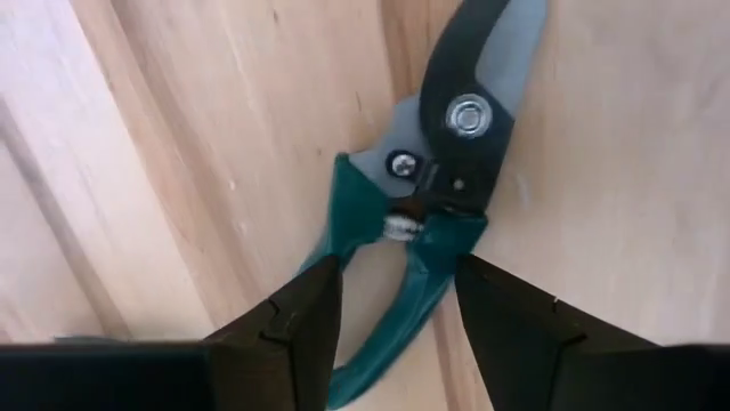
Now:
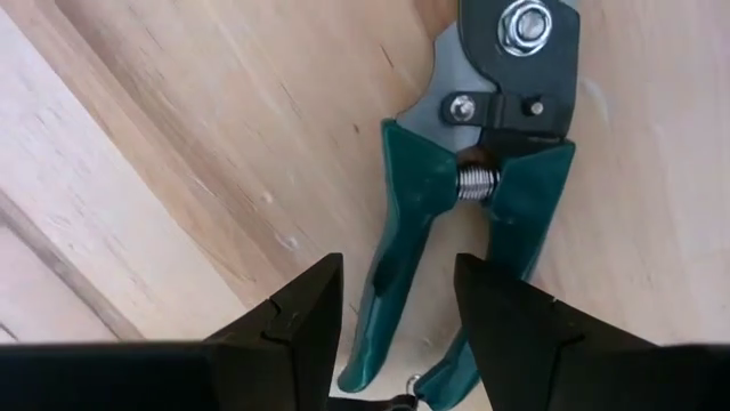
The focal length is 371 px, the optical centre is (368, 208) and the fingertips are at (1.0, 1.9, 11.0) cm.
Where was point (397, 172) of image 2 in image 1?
[337, 200]
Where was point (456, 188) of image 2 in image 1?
[383, 227]
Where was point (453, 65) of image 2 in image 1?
[405, 128]
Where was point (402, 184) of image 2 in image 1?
[338, 210]
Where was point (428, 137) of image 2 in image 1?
[370, 178]
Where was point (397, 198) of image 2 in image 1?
[331, 220]
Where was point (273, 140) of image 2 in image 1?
[248, 139]
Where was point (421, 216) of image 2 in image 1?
[347, 240]
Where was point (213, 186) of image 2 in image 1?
[189, 162]
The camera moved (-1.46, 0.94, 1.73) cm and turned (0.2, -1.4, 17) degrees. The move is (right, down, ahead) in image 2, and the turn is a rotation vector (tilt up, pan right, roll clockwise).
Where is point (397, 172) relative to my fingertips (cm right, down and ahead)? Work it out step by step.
In image 1: (337, 200)
Lens distortion: small
Without the rotation = (337, 200) rotated by (-0.2, 1.4, -17) degrees = (345, 209)
Disparity in x = 345 - 397 = -52 px
Pixels from centre = 345 - 368 = -23 px
Depth = (focal length * move right - pixels from centre * move ahead) / disparity = (371 * (-1.46) - (-23) * 1.73) / (-52) = (-541.66 - (-39.79)) / (-52) = -501.87 / (-52) = 9.7 cm
Right of the camera = (x - centre x) * depth / focal length = (397 - 368) * 9.7 / 371 = 0.8 cm
Down from the camera = (y - centre y) * depth / focal length = (172 - 208) * 9.7 / 371 = -0.9 cm
Offset = (right, down, depth) - fingertips = (0.8, -0.9, 9.7) - (1.0, 1.9, 11.0) = (-0.2, -2.8, -1.3) cm
Would the fingertips close on that exact spot? no
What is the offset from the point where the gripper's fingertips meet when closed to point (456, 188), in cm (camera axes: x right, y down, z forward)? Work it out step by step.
In image 1: (383, 227)
Lens distortion: small
Without the rotation = (383, 227) rotated by (-0.2, 1.4, -17) degrees = (397, 222)
Disparity in x = 397 - 456 = -59 px
Pixels from centre = 397 - 368 = 29 px
Depth = (focal length * move right - pixels from centre * move ahead) / disparity = (371 * (-1.46) - 29 * 1.73) / (-59) = (-541.66 - 50.17) / (-59) = -591.83 / (-59) = 10.0 cm
Right of the camera = (x - centre x) * depth / focal length = (456 - 368) * 10.0 / 371 = 2.4 cm
Down from the camera = (y - centre y) * depth / focal length = (188 - 208) * 10.0 / 371 = -0.5 cm
Offset = (right, down, depth) - fingertips = (2.4, -0.5, 10.0) - (1.0, 1.9, 11.0) = (1.4, -2.4, -1.0) cm
Would the fingertips close on that exact spot? no
